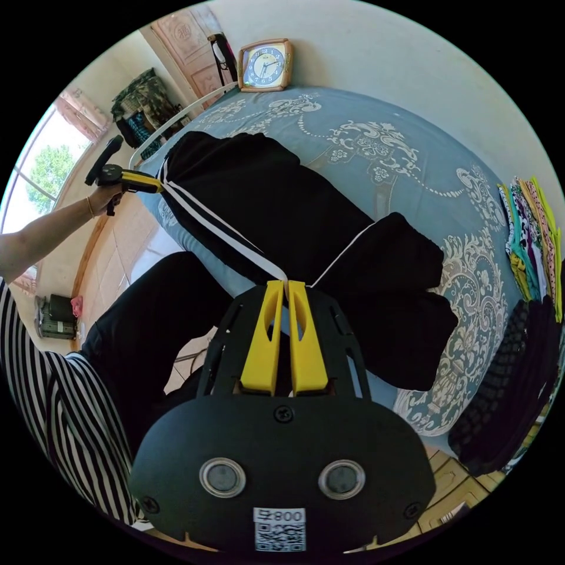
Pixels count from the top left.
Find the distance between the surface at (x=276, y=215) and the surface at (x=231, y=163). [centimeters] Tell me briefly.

About 22.4 centimetres, straight-line.

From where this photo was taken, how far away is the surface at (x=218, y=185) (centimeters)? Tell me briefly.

Roughly 32.6 centimetres.

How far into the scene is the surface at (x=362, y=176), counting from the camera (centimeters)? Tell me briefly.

Roughly 29.8 centimetres from the viewpoint.

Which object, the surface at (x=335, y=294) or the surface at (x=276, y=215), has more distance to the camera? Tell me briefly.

Looks like the surface at (x=276, y=215).

